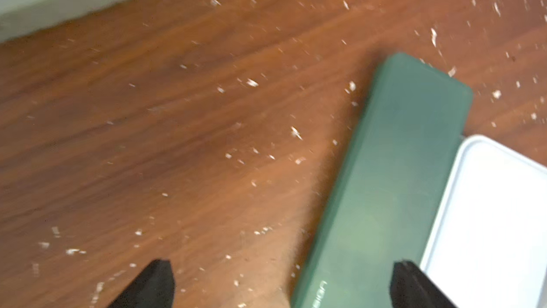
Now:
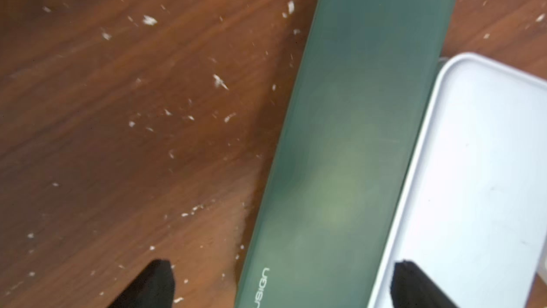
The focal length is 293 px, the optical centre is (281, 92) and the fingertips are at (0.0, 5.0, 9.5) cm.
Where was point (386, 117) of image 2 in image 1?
[419, 176]
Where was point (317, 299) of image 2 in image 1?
out of view
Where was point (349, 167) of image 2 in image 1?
[390, 210]
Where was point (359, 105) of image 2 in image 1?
[401, 164]
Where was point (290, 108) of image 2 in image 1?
[347, 161]
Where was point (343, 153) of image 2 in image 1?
[386, 199]
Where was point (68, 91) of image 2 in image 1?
[187, 125]
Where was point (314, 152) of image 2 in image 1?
[364, 197]
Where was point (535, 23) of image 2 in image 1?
[531, 119]
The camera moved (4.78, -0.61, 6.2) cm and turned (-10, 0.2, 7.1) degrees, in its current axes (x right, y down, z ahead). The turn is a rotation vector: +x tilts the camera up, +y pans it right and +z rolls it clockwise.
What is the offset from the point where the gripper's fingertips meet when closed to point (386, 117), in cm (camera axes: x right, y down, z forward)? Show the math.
Same point in image 1: (419, 176)
Lens distortion: small
Corrected for the turn = (419, 176) rotated by (10, -0.2, -7.1) degrees = (420, 106)
Shift in x = 420 - 386 = 34 px
Pixels from centre = 420 - 281 = 139 px
Depth = (focal length * move right - pixels from centre * move ahead) / shift = (293 * 4.78 - 139 * 6.2) / 34 = (1400.54 - 861.8) / 34 = 538.74 / 34 = 15.8 cm
Right of the camera = (x - centre x) * depth / focal length = (386 - 281) * 15.8 / 293 = 5.7 cm
Down from the camera = (y - centre y) * depth / focal length = (117 - 92) * 15.8 / 293 = 1.3 cm
Offset = (right, down, depth) - fingertips = (5.7, 1.3, 15.8) - (0.0, 5.0, 9.5) = (5.7, -3.7, 6.3) cm
Between the fingers? no
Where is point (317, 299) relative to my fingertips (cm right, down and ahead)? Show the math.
Same point in image 1: out of view, so can't triangulate
Depth: about 15.3 cm
Right of the camera: about 1.9 cm
Down from the camera: about 10.1 cm
Offset = (right, down, depth) - fingertips = (1.9, 10.1, 15.3) - (0.0, 5.0, 9.5) = (1.9, 5.1, 5.8) cm
Between the fingers? no
